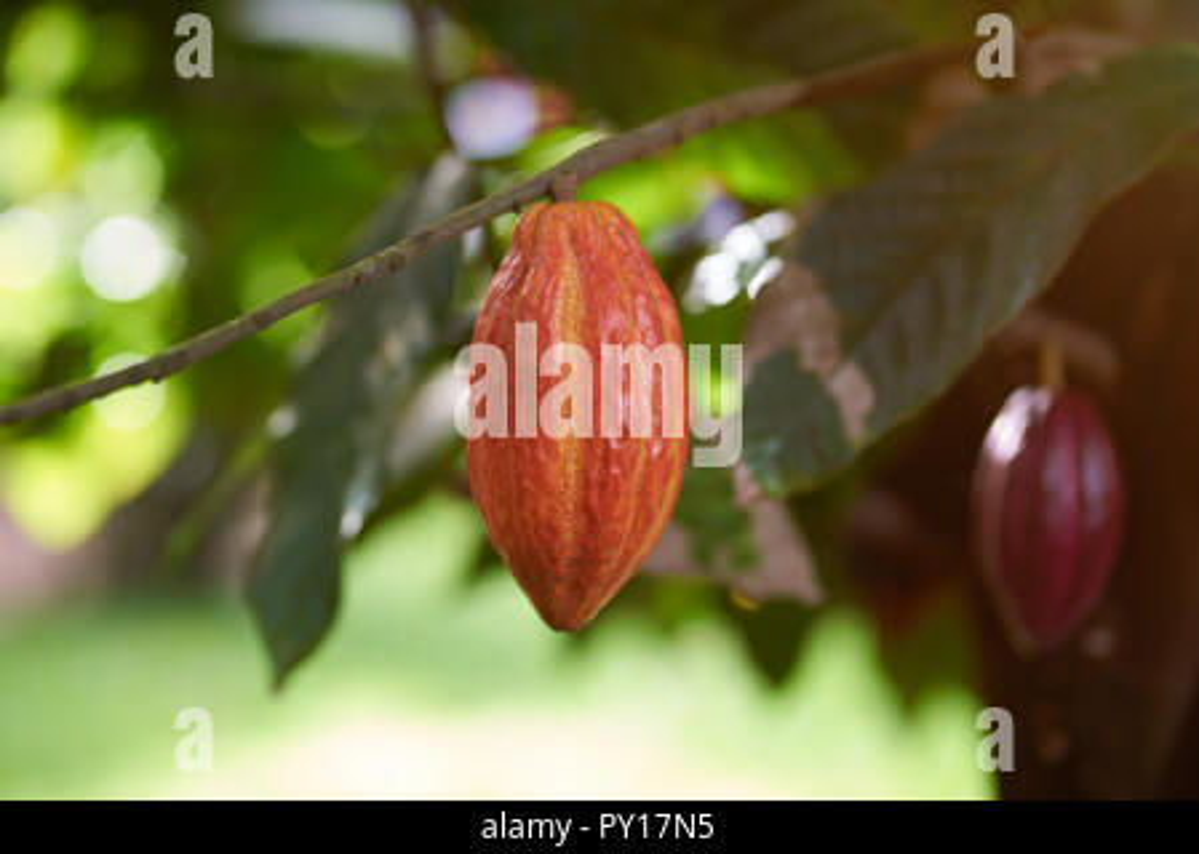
For the hanging fruit at (x=580, y=406), the width is 0.08 m.
For the purple cacao pod at (x=1048, y=513), the width is 0.08 m.
The real-world length of the purple cacao pod at (x=1048, y=513) comes to approximately 0.14 m.
